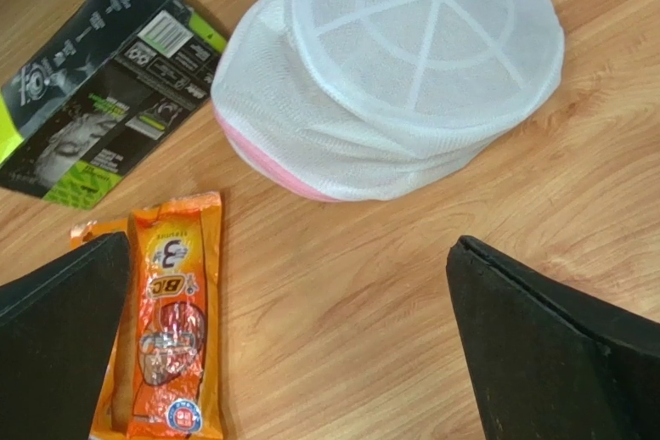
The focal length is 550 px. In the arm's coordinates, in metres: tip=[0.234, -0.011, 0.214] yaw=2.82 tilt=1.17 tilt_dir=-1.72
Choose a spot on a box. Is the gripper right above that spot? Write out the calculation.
Box: pixel (110, 87)
Going straight down, the gripper lands at: (419, 284)
Error right in the picture ≈ -0.176 m
Error up in the picture ≈ 0.128 m
Picture right, in the arm's axes = (cos(yaw), sin(yaw)) = (cos(2.82), sin(2.82)) = (-0.949, 0.316)
Picture up, in the arm's axes = (-sin(yaw), cos(yaw)) = (-0.316, -0.949)
Move = error right × picture right + error up × picture up = -0.176 × (-0.949, 0.316) + 0.128 × (-0.316, -0.949) = (0.127, -0.177) m
New position = tip + move = (0.234, -0.011) + (0.127, -0.177) = (0.361, -0.188) m
Length of the move = √(0.127² + (-0.177)²) = 0.218 m
Lined up (within 0.02 m)? 0.218 ≥ 0.02, so no
